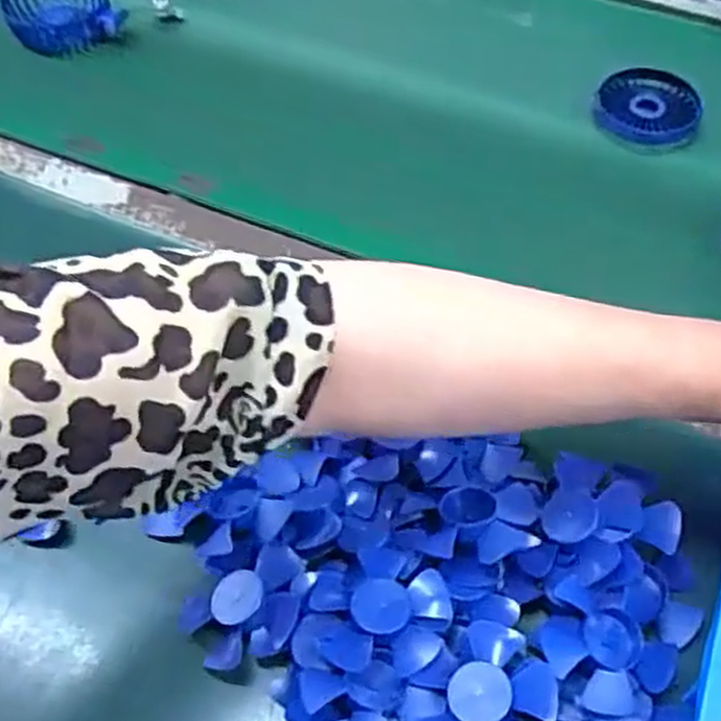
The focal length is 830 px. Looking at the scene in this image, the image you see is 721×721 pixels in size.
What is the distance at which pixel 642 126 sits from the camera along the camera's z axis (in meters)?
0.69

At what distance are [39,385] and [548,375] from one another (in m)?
0.20

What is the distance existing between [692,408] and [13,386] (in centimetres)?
27.8

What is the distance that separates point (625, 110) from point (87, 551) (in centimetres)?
53.5

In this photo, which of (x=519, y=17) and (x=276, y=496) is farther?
(x=519, y=17)

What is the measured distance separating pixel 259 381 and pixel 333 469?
163 millimetres

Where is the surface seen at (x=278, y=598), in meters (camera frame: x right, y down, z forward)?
(-0.044, 0.127, 0.441)

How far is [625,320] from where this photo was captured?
373 mm

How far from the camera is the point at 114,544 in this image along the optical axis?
1.618ft

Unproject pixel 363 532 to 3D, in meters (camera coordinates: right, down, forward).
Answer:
(0.002, 0.096, 0.461)

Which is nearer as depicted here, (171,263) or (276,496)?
(171,263)

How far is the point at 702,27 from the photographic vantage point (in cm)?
77.8

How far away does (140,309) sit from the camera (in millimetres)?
314

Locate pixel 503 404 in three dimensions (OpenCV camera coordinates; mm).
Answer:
(64, 20, 370)

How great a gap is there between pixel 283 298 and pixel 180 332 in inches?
1.70

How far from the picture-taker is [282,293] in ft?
1.12

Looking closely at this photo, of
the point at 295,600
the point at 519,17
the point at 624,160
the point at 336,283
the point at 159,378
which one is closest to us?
the point at 159,378

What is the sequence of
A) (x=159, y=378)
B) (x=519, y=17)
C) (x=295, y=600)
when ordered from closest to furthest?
(x=159, y=378) → (x=295, y=600) → (x=519, y=17)

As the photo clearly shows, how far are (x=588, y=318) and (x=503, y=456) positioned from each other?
141 millimetres

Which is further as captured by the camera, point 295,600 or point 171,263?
point 295,600

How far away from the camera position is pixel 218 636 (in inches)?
17.37

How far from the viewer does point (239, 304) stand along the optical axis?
0.33 meters

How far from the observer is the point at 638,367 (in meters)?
0.36
